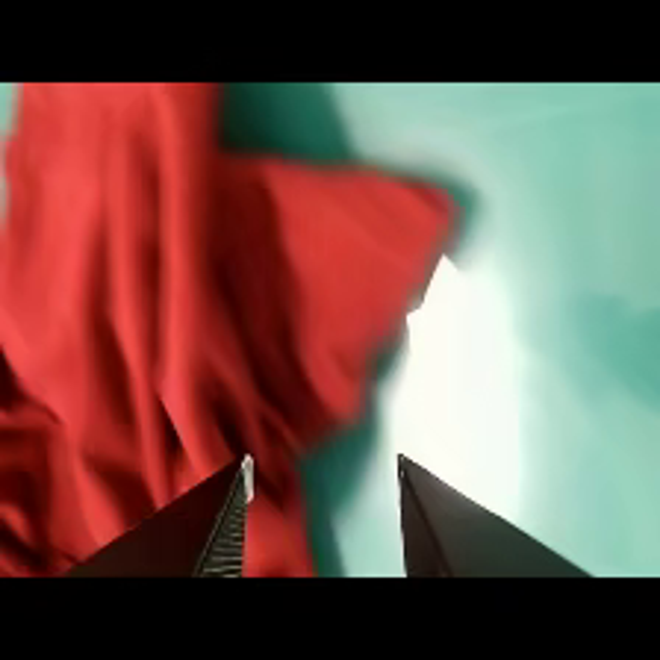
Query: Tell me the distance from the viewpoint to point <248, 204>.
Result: I'd say 10.9in.
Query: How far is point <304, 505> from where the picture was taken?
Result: Around 12.2in.
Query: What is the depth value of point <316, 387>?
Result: Approximately 11.4in.
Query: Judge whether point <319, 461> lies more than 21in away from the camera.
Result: No
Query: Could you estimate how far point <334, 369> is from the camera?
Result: Point <334, 369> sits about 11.2in away.
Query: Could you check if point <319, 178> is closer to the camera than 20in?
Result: Yes
